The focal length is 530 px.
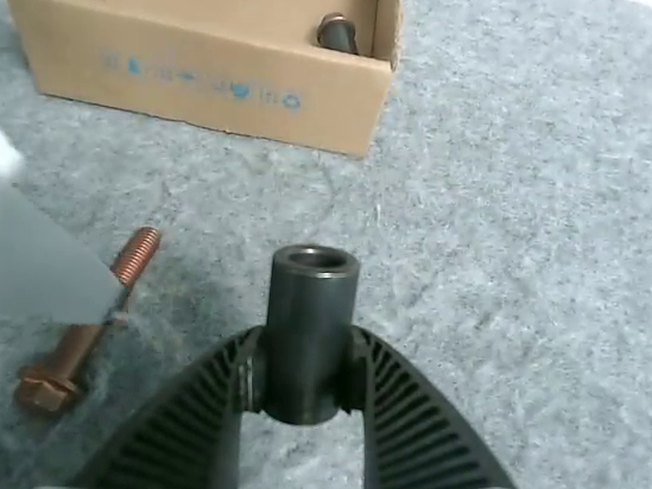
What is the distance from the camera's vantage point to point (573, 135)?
11.14 inches

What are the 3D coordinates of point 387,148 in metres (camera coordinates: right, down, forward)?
(0.030, -0.046, 0.256)

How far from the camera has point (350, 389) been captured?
119mm

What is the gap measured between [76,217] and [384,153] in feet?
0.447

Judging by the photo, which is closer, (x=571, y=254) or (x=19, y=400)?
(x=19, y=400)

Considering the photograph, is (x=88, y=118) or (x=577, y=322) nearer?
(x=577, y=322)

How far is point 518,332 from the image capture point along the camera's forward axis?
0.211 meters

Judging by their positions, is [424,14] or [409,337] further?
[424,14]

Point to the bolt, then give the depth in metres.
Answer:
[88, 335], 0.176 metres

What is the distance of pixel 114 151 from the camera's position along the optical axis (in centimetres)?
23.0

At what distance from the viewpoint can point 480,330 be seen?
208 millimetres

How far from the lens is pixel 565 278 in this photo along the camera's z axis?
0.229 m

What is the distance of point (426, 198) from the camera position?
0.242 meters

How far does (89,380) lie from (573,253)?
200 millimetres

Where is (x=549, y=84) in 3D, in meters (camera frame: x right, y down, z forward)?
(0.127, -0.091, 0.305)

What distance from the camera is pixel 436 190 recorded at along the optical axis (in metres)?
0.246

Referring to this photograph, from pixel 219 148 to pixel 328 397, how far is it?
15.0 centimetres

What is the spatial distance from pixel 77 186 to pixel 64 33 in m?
0.060
